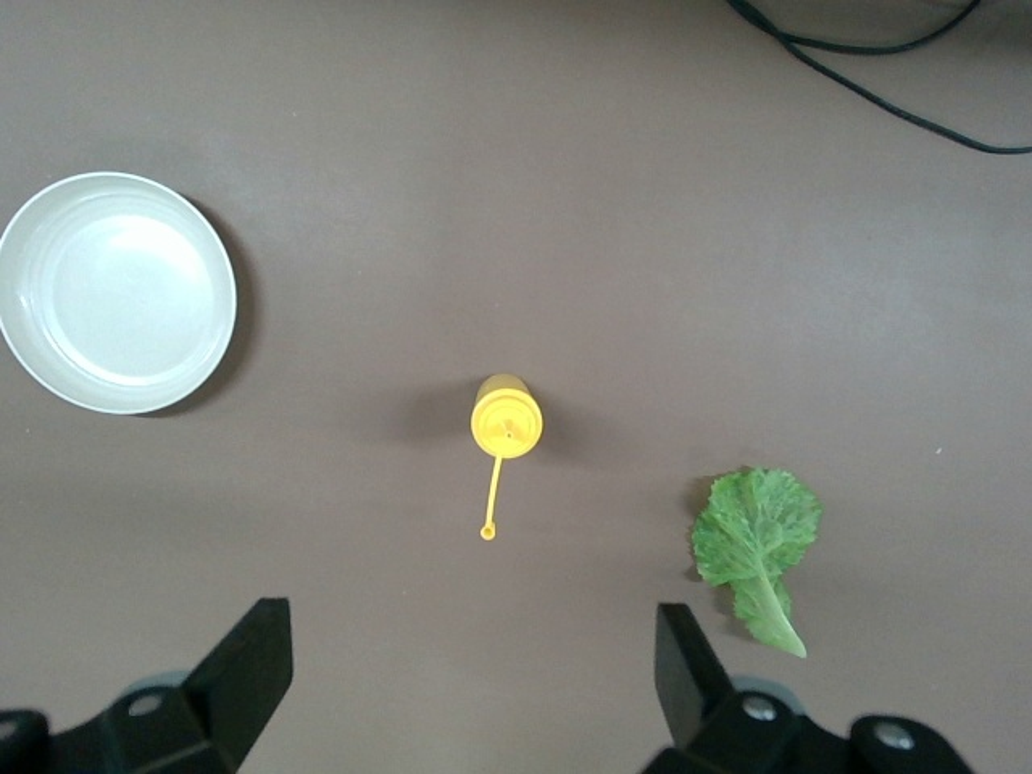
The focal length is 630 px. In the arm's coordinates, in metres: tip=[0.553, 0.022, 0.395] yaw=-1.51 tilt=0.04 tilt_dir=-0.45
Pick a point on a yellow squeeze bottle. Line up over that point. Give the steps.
Yellow squeeze bottle: pixel (507, 423)
Spot straight below the gripper: (492, 450)
Error right in the image ≈ 0.009 m
Error up in the image ≈ 0.018 m
Image right, in the arm's axes = (cos(yaw), sin(yaw)) = (cos(-1.51), sin(-1.51)) = (0.061, -0.998)
Image up, in the arm's axes = (-sin(yaw), cos(yaw)) = (0.998, 0.061)
Move = error right × image right + error up × image up = 0.009 × (0.061, -0.998) + 0.018 × (0.998, 0.061) = (0.019, -0.008) m
New position = tip + move = (0.553, 0.022) + (0.019, -0.008) = (0.572, 0.014) m
Length of the move = √(0.019² + (-0.008)²) = 0.021 m
Lined up to begin with (within 0.02 m)? 0.021 ≥ 0.02, so no
